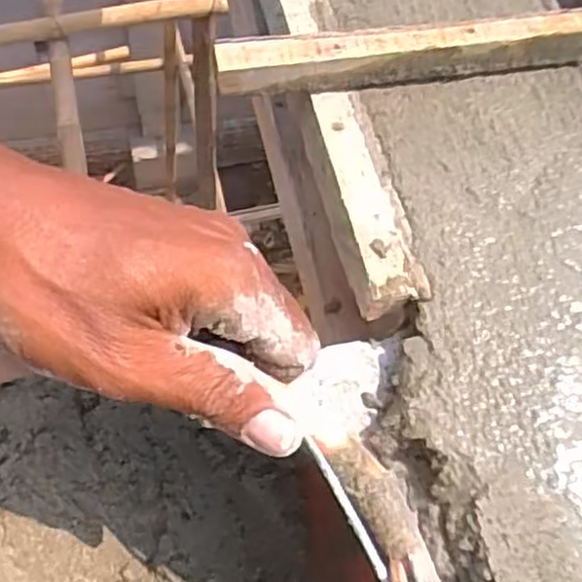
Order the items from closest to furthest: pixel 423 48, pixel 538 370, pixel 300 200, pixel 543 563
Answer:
pixel 543 563
pixel 538 370
pixel 423 48
pixel 300 200

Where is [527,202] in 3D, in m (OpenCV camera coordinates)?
(0.175, -0.067, 0.545)

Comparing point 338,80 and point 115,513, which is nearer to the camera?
point 115,513

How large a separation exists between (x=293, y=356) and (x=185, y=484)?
0.213 metres

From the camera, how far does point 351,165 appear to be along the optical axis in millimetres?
542

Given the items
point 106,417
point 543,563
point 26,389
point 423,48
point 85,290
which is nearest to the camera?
point 85,290

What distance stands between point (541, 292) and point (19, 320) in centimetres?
40.0

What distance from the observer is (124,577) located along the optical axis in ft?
1.311

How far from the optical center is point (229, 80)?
0.536m

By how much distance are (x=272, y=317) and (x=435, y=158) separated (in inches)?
13.90

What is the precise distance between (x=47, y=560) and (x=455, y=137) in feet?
1.365

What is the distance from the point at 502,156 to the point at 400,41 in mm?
119

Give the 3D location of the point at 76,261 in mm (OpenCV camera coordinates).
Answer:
(-66, -9, 211)

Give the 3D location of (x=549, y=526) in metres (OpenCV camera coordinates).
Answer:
(0.157, 0.143, 0.455)

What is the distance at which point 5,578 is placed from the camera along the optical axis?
362mm

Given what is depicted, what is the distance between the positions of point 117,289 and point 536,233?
1.308 feet

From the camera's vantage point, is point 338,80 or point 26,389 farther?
point 338,80

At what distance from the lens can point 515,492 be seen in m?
0.462

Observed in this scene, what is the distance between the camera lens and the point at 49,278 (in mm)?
209

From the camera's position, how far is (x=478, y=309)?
0.506 m

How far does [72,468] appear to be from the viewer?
0.402 metres

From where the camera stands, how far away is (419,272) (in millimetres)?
514

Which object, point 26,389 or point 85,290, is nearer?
point 85,290
